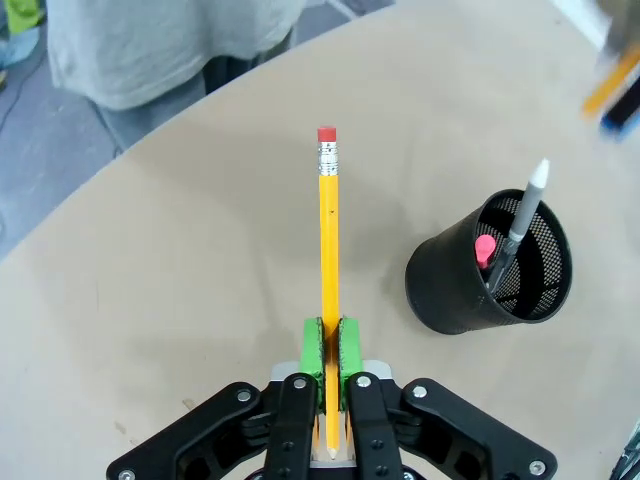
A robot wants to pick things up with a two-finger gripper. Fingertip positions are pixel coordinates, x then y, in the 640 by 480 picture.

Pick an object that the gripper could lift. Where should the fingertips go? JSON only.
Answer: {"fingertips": [[478, 200], [522, 329]]}

